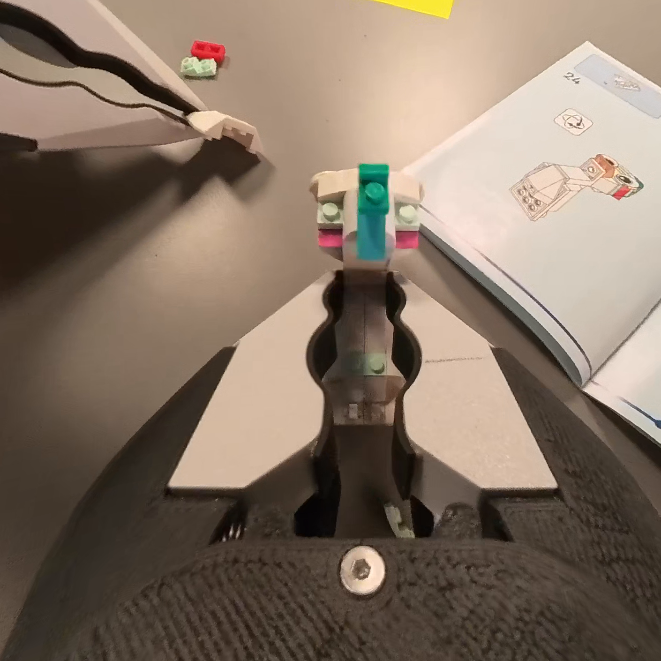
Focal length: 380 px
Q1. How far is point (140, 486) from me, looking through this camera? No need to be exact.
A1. Approx. 7cm.

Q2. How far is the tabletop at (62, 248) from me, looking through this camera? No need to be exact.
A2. Approx. 17cm.

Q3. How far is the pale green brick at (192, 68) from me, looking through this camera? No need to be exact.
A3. Approx. 19cm.

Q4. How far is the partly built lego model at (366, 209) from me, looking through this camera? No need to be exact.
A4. Approx. 10cm.

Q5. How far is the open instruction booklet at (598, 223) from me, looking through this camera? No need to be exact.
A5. Approx. 16cm.

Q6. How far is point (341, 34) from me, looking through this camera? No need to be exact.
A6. Approx. 21cm.

